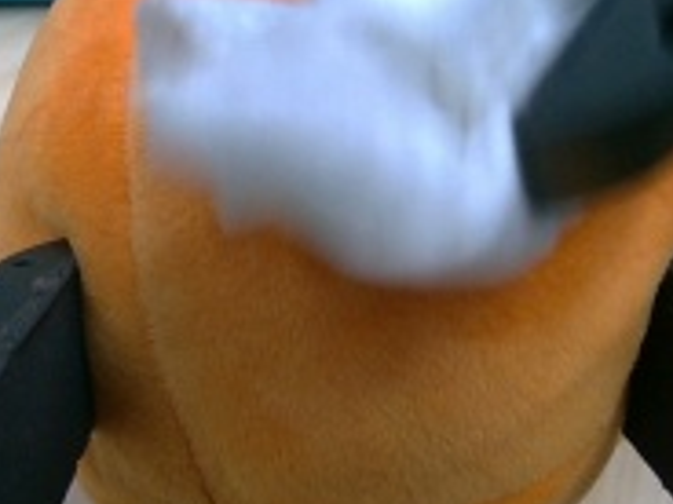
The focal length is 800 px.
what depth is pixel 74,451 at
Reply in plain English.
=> The depth of pixel 74,451 is 3.2 inches.
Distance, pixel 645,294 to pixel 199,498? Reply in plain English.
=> Measured in 3D, the distance from pixel 645,294 to pixel 199,498 is 1.9 inches.
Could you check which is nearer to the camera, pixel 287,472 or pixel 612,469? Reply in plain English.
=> Of pixel 287,472 and pixel 612,469, the camera is closer to pixel 287,472.
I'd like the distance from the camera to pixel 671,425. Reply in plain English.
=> The camera is separated from pixel 671,425 by 3.5 inches.
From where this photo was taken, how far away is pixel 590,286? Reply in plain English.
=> Seen from the camera, pixel 590,286 lies at a depth of 2.9 inches.
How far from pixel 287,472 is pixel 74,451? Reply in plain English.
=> Pixel 74,451 and pixel 287,472 sit about 0.9 inches from each other.
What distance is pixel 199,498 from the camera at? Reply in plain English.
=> The z-distance from the camera to pixel 199,498 is 3.2 inches.
